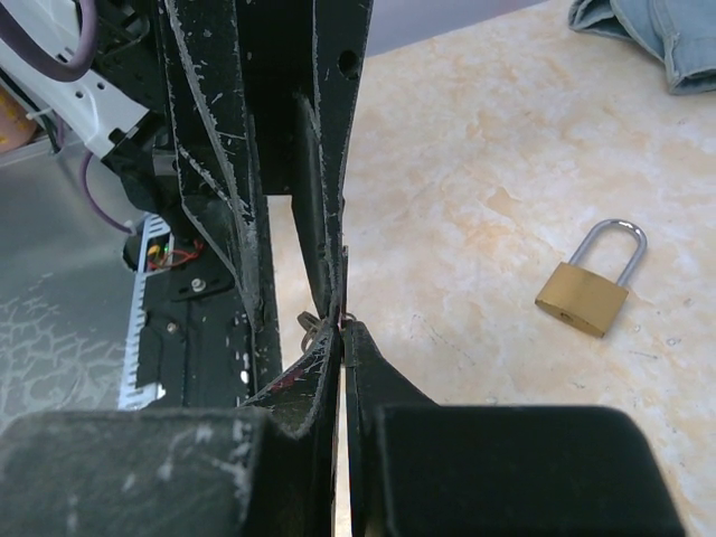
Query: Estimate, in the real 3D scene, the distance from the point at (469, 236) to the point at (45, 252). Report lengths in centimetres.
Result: about 51.4 cm
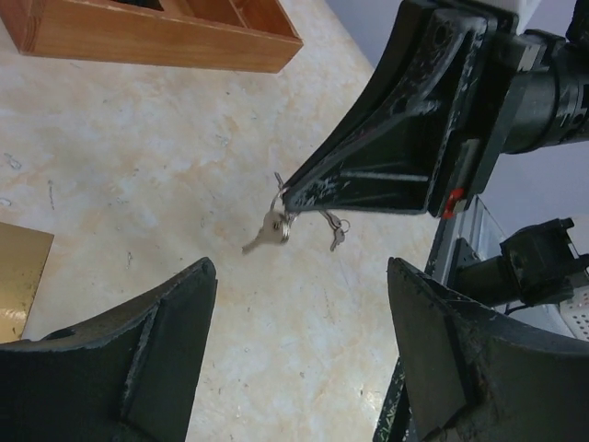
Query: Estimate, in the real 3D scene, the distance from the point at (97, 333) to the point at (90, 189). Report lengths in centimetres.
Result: about 17.5 cm
